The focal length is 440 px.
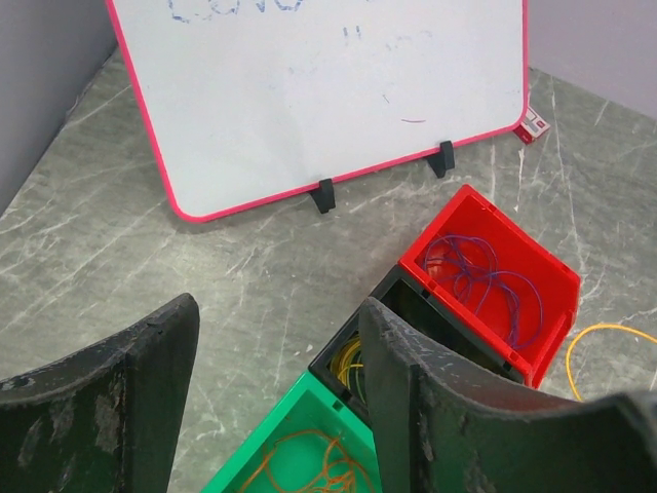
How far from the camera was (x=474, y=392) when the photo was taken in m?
0.073

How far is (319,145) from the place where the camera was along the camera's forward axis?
17.54 inches

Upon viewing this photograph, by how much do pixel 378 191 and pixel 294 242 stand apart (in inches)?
4.70

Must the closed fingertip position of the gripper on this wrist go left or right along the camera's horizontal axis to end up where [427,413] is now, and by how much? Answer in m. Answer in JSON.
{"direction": "right", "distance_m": 0.034}

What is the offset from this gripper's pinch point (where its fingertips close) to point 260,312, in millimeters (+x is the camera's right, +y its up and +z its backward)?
(-48, -44, -269)

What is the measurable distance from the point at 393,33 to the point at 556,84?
341 millimetres

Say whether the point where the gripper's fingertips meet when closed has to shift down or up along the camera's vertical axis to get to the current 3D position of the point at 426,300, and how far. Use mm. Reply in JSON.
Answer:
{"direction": "down", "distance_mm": 27}

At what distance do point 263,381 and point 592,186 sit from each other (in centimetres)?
49.2

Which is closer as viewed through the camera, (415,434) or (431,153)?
(415,434)

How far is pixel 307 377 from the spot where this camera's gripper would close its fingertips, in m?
0.197

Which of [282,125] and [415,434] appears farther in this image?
[282,125]

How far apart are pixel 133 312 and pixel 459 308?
28.5 centimetres

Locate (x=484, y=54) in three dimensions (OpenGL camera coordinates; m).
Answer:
(0.167, 0.207, -0.490)

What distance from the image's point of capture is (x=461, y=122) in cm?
50.5

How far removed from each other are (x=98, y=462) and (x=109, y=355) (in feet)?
0.074

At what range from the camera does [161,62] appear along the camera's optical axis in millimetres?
366

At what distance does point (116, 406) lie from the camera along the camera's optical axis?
78 millimetres

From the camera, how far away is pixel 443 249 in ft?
1.603

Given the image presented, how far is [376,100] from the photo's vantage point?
1.495 ft

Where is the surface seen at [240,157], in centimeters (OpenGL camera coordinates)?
(-8.4, 8.4, -41.7)

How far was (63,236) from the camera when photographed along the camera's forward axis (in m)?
0.395

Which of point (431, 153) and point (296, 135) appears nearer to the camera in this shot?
point (296, 135)

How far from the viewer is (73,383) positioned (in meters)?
0.071

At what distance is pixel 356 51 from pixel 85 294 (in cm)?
34.1

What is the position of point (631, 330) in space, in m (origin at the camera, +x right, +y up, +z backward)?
(0.344, -0.095, -0.524)

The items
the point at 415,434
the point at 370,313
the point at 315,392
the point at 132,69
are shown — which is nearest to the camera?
the point at 415,434

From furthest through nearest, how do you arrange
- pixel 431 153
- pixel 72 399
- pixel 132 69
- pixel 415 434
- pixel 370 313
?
pixel 431 153
pixel 132 69
pixel 370 313
pixel 415 434
pixel 72 399
